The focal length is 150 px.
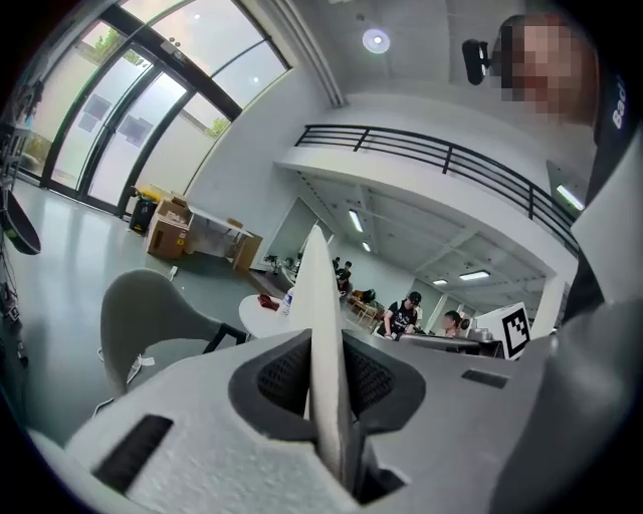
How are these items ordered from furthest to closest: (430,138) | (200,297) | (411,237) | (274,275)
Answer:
(274,275) → (411,237) → (430,138) → (200,297)

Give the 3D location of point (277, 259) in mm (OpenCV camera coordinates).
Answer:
(-1342, 71, 4442)

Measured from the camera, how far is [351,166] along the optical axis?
210.4cm

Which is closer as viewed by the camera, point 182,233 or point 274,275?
point 182,233

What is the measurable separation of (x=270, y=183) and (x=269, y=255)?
76.04 inches

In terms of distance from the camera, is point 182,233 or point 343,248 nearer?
point 182,233

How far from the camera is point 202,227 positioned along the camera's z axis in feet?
6.866

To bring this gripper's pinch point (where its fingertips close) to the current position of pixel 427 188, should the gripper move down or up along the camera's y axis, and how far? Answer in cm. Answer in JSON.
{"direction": "up", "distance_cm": 92.8}

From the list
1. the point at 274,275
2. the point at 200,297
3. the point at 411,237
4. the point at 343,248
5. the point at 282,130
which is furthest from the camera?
the point at 343,248

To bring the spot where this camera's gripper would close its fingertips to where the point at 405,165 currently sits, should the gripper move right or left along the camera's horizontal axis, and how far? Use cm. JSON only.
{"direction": "right", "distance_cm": 113.5}

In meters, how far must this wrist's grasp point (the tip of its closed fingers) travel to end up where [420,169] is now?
2.376

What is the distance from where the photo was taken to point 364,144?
228.7 centimetres

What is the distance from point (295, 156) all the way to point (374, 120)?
5.710ft

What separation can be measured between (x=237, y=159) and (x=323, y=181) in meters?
1.877

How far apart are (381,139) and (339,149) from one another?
78.8 cm

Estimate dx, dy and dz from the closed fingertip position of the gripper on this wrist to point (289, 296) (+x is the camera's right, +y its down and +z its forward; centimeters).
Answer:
(-16.3, 13.4, 58.7)

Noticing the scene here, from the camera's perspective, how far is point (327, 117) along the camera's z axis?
291.7 cm

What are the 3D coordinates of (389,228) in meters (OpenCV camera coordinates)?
(1.773, -0.767, 3.809)

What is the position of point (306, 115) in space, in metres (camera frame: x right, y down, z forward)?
(-0.369, -3.341, 2.805)

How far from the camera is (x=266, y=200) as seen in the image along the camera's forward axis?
320.3cm

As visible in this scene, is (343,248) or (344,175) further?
(343,248)

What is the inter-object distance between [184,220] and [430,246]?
4.949 m

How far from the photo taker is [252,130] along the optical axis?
2150mm

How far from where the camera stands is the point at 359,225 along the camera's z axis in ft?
12.959

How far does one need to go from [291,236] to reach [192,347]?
12.972 feet

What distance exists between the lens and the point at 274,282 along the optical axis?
12.936 ft

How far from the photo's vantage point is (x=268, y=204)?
3301mm
